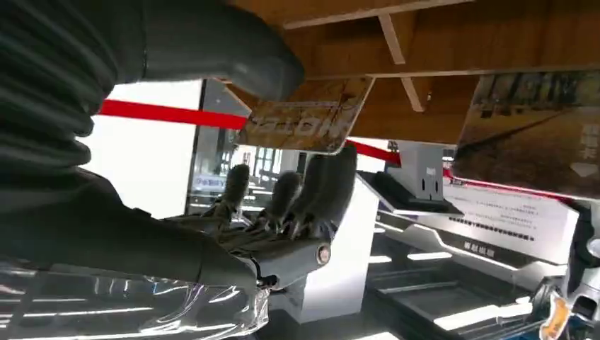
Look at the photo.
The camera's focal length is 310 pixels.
Where along the depth axis is the spot at pixel (554, 208), counting from the camera? Answer in meters. Answer in a sentence. Measured from the camera, the spot at pixel (554, 208) is 5.82 meters away.
